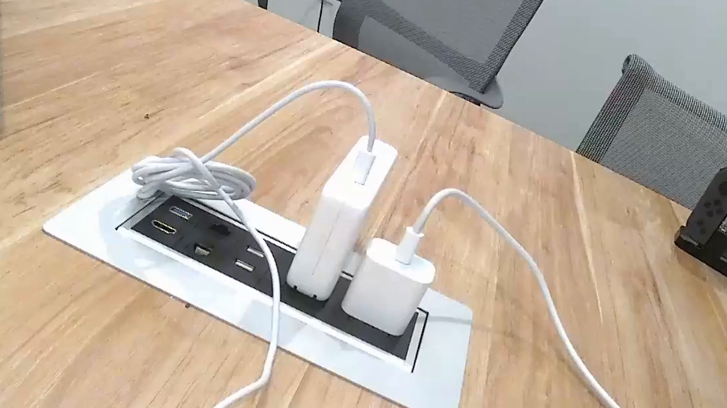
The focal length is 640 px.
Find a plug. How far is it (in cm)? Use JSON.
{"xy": [343, 204], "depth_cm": 34.0}
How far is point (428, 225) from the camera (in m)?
0.526
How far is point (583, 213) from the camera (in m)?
0.704
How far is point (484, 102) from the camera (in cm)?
129.8
